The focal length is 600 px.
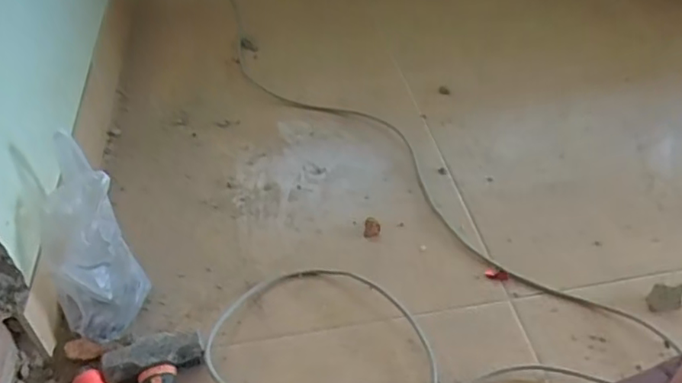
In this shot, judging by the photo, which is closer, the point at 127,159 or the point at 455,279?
the point at 455,279

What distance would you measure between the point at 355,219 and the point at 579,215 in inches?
10.73

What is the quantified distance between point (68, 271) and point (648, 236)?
0.638 m

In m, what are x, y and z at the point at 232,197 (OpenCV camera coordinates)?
(-0.142, 0.007, 0.789)

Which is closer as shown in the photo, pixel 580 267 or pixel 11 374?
pixel 11 374

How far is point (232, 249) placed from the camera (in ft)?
2.411

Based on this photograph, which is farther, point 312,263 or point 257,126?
point 257,126

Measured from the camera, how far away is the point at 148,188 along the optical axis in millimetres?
818

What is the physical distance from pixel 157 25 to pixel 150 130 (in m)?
0.383

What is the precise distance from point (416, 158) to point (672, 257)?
32.2 cm

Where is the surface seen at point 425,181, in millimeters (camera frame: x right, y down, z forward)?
(109, -12, 784)

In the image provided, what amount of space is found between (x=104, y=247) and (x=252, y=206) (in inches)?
7.91

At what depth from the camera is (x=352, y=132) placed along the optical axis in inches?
32.53

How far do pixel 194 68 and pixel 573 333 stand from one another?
0.726m

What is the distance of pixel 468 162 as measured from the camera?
78.6 cm

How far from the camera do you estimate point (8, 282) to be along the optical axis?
1.889 feet

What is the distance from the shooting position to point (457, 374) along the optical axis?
0.621 metres

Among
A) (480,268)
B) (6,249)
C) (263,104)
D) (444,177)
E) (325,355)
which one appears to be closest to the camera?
(6,249)

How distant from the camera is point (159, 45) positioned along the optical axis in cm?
114.2

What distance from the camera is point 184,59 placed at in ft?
3.462

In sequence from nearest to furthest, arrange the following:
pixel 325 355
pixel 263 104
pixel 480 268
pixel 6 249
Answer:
pixel 6 249
pixel 325 355
pixel 480 268
pixel 263 104

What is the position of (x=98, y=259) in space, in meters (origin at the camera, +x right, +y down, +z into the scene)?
(-0.248, 0.070, 0.617)

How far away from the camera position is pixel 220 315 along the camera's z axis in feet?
2.238
